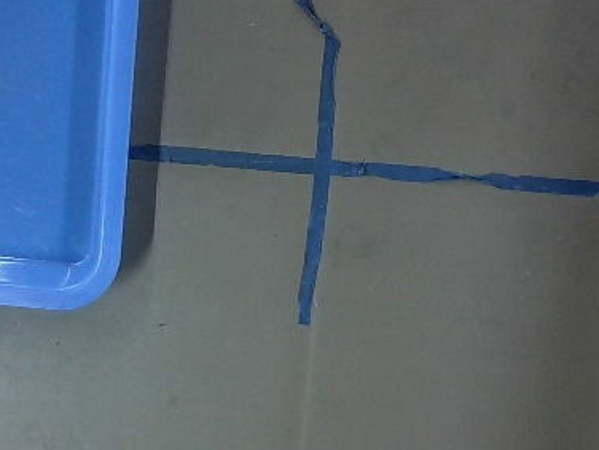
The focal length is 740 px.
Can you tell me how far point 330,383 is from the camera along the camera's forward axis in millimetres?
483

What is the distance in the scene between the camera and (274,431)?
1.592 ft

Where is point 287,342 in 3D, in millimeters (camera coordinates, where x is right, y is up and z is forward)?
(-8, -76, 478)

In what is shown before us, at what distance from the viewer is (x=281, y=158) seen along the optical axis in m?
0.464

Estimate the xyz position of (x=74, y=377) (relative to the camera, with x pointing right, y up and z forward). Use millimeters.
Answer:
(-147, -99, 475)

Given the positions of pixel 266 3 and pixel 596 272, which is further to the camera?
pixel 596 272

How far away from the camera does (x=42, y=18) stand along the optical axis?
1.465 feet

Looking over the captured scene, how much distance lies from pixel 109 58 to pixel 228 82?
0.238ft

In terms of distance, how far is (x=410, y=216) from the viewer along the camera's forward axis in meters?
0.472

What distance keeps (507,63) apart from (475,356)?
0.612 feet

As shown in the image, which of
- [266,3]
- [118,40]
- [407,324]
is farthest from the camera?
[407,324]

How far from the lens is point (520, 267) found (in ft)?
1.575

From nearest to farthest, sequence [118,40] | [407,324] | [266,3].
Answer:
[118,40] → [266,3] → [407,324]

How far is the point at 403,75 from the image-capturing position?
1.513 ft

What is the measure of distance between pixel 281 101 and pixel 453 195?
4.85 inches

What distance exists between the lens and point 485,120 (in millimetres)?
467

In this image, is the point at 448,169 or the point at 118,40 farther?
the point at 448,169

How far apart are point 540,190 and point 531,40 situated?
0.303ft

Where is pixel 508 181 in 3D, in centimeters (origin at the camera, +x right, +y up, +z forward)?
(13.1, 2.7, 47.3)

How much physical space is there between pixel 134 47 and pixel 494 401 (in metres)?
0.318

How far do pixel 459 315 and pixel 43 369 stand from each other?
10.71 inches

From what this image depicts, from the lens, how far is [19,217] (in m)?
0.460

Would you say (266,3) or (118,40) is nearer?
(118,40)
